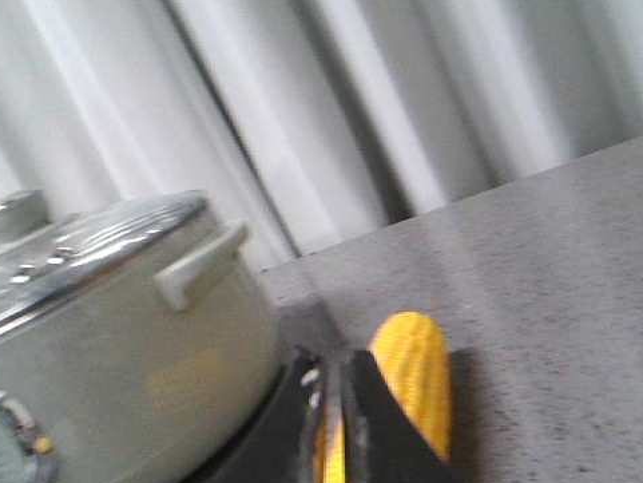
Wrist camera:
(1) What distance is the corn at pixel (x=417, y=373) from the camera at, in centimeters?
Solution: approx. 31.6 centimeters
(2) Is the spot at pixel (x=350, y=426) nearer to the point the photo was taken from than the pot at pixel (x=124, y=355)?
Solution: yes
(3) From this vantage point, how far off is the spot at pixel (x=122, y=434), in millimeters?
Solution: approx. 360 millimeters
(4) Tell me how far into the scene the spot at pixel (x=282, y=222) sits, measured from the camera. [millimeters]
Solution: approx. 766 millimeters
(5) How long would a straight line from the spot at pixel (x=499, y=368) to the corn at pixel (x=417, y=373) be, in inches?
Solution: approx. 2.8 inches
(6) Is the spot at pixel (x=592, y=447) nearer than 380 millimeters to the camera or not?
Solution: yes
